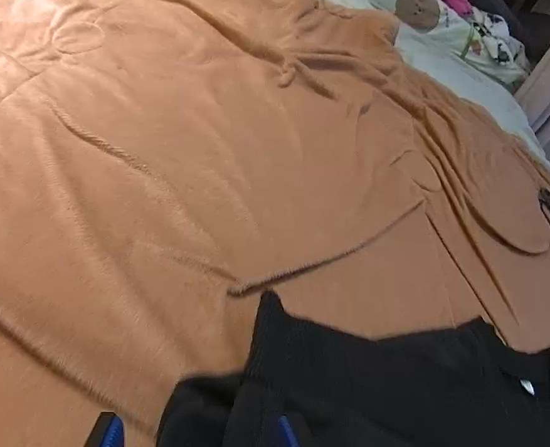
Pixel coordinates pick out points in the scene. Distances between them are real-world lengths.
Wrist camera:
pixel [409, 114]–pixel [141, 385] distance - 0.452 meters
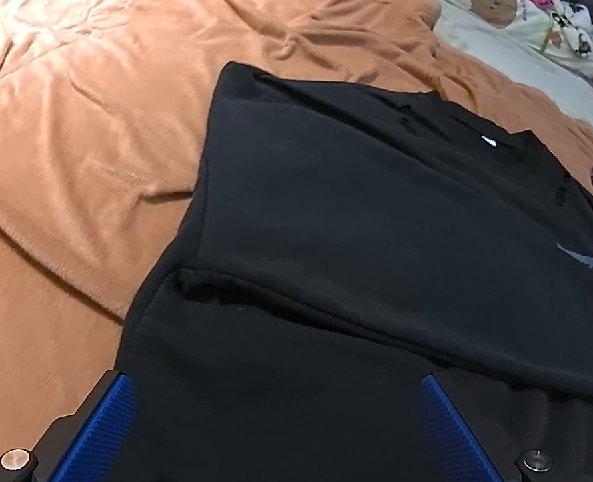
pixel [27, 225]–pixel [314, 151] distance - 0.213 meters
